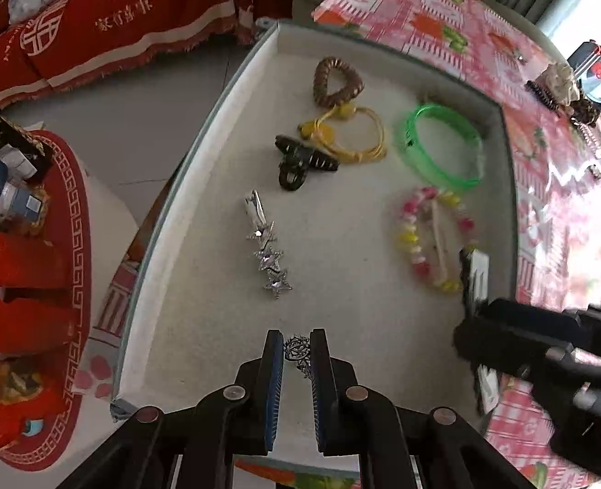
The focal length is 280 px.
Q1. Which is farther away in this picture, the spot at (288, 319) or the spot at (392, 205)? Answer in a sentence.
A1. That would be the spot at (392, 205).

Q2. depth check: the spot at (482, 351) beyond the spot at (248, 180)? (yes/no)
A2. No

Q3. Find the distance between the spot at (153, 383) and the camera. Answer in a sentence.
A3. The camera is 13.6 cm from the spot at (153, 383).

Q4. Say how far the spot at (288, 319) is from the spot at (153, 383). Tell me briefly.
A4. ~9.1 cm

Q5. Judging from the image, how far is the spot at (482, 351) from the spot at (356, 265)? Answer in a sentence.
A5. They're about 8.9 cm apart.

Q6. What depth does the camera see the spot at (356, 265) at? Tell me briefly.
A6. 16.5 cm.

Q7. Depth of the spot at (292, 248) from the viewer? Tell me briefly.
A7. Around 16.4 cm.

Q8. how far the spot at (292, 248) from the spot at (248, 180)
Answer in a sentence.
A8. They're about 5.2 cm apart.

